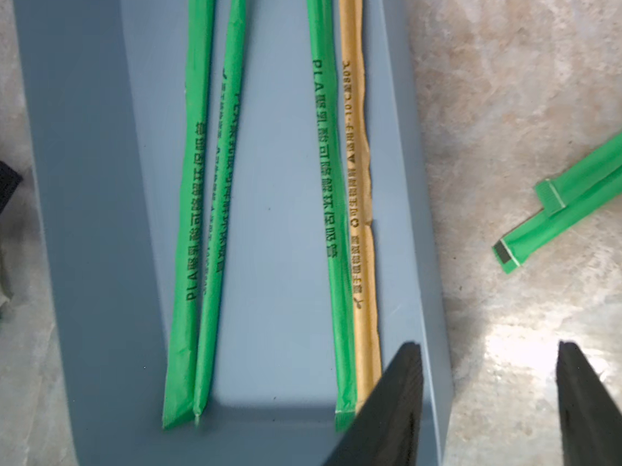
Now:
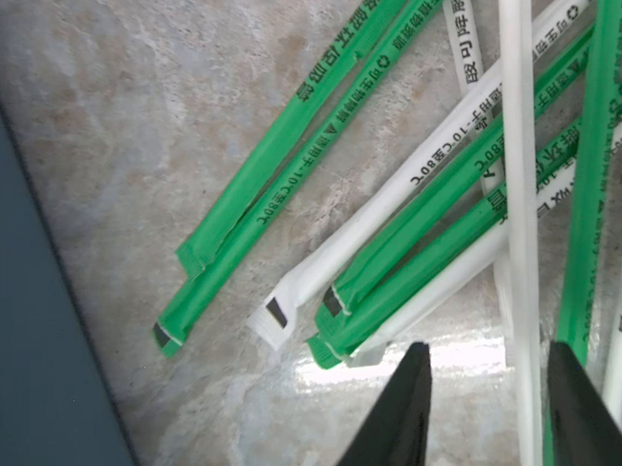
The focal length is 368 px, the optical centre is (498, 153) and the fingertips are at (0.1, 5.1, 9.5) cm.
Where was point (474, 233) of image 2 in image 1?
out of view
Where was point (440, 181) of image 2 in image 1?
out of view
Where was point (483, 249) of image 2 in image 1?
out of view
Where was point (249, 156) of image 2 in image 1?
out of view
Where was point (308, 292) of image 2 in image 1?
out of view
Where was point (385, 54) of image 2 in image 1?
out of view
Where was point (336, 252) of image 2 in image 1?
out of view
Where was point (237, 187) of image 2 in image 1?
[616, 145]
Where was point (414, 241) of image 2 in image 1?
out of view
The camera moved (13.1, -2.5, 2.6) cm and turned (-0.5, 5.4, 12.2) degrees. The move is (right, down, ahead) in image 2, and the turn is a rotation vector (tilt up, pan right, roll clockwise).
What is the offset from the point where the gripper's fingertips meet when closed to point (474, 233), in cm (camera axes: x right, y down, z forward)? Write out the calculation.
Same point in image 1: out of view, so can't triangulate
Depth: about 12.4 cm
Right of the camera: about -0.8 cm
Down from the camera: about 2.5 cm
From the fingertips = (right, down, depth) - fingertips = (-0.8, 2.5, 12.4) - (0.1, 5.1, 9.5) = (-0.9, -2.6, 2.9) cm
Between the fingers? no
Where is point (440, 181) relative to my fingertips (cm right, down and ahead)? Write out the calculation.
Same point in image 1: out of view, so can't triangulate
Depth: about 12.4 cm
Right of the camera = (x - centre x) * depth / focal length = (440 - 498) * 12.4 / 368 = -2.0 cm
Down from the camera = (y - centre y) * depth / focal length = (181 - 153) * 12.4 / 368 = 0.9 cm
From the fingertips = (right, down, depth) - fingertips = (-2.0, 0.9, 12.4) - (0.1, 5.1, 9.5) = (-2.1, -4.2, 2.9) cm
Between the fingers? no
